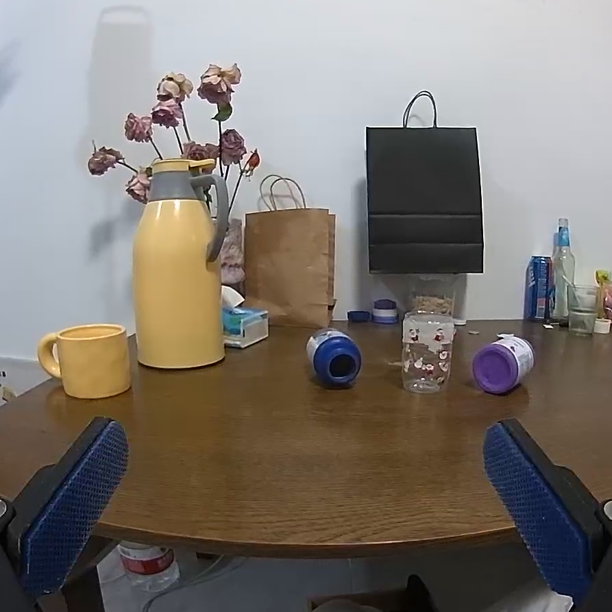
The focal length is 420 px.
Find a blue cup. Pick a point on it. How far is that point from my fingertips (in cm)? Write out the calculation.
Where the fingertips would meet: pixel (303, 408), depth ≈ 13.1 cm
Blue cup: pixel (333, 357), depth ≈ 51.4 cm
Forward = object depth − fingertip depth = 51.4 − 13.1 = 38.3 cm
Right of the fingertips ≈ 3.6 cm
Down from the fingertips ≈ 3.8 cm
Distance = √(forward² + right² + down²) = √(38.3² + 3.6² + 3.8²) = 38.7 cm
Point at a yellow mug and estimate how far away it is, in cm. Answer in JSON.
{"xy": [90, 359], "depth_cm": 45.1}
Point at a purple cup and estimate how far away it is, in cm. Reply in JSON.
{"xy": [503, 364], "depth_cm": 46.6}
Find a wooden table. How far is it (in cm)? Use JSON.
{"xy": [308, 479], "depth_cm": 31.2}
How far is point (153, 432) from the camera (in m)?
0.384
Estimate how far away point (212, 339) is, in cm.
61.5
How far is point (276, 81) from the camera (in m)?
0.953
